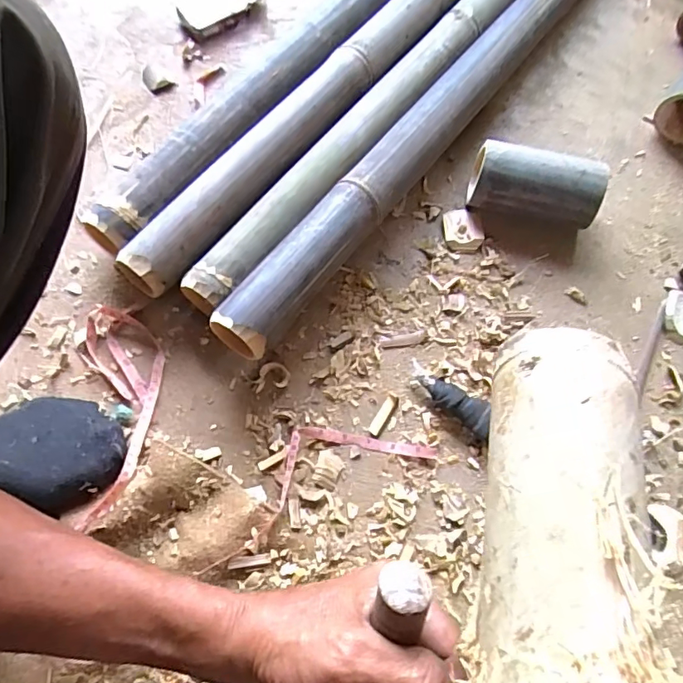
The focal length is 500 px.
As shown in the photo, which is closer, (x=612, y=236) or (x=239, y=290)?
(x=239, y=290)

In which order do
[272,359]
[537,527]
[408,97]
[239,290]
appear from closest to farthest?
[537,527]
[239,290]
[272,359]
[408,97]

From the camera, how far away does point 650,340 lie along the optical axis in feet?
1.840

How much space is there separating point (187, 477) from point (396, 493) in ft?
0.660

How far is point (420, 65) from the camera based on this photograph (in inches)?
24.76

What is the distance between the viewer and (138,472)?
18.59 inches

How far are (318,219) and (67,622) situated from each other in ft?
1.252

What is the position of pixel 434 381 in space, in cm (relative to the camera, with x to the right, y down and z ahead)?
(9.9, 4.2, 53.1)

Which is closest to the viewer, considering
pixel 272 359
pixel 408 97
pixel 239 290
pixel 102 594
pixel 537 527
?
pixel 537 527

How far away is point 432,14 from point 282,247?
425 mm

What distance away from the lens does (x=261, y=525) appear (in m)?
0.461

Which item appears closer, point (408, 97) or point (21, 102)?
point (21, 102)

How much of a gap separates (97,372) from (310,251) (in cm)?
25.6

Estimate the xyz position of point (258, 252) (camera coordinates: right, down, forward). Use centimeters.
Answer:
(-8.3, -8.9, 50.3)

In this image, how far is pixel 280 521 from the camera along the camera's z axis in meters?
0.470

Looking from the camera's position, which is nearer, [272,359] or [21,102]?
[21,102]

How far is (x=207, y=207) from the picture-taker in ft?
1.734

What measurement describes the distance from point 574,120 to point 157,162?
1.791 ft

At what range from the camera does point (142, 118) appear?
0.651 metres

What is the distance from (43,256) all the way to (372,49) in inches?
18.87

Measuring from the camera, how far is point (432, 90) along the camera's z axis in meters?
0.593

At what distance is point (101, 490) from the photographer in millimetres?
464

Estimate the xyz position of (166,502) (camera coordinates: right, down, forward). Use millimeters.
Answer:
(-162, 149, 466)
